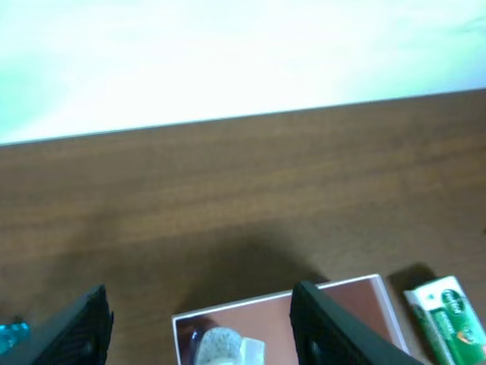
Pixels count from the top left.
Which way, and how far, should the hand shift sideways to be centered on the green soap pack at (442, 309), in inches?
10.4in right.
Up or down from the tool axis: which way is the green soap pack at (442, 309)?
You'd move down.
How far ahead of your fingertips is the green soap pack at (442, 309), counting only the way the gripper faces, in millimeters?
The green soap pack at (442, 309): 191mm.
